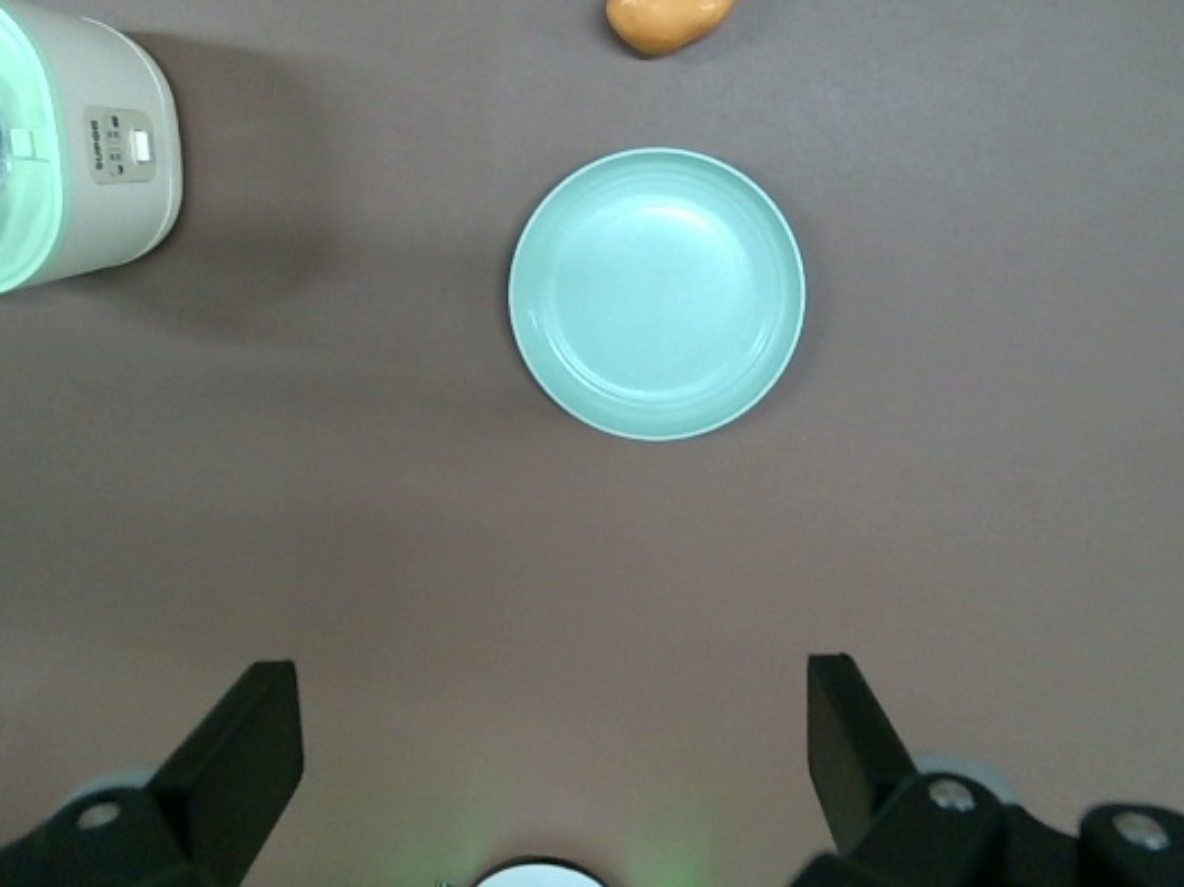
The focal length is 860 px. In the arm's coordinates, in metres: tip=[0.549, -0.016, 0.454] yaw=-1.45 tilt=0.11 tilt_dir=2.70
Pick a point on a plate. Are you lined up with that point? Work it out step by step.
Plate: at (658, 273)
Where the gripper would land: (642, 289)
Error right in the picture ≈ 0.011 m
Error up in the picture ≈ 0.012 m
Picture right, in the arm's axes = (cos(yaw), sin(yaw)) = (cos(-1.45), sin(-1.45)) = (0.121, -0.993)
Picture up, in the arm's axes = (-sin(yaw), cos(yaw)) = (0.993, 0.121)
Move = error right × picture right + error up × picture up = 0.011 × (0.121, -0.993) + 0.012 × (0.993, 0.121) = (0.013, -0.009) m
Target = tip + move = (0.549, -0.016) + (0.013, -0.009) = (0.562, -0.025) m
Distance to move = √(0.013² + (-0.009)²) = 0.016 m
Lined up (within 0.02 m)? 0.016 < 0.02, so yes
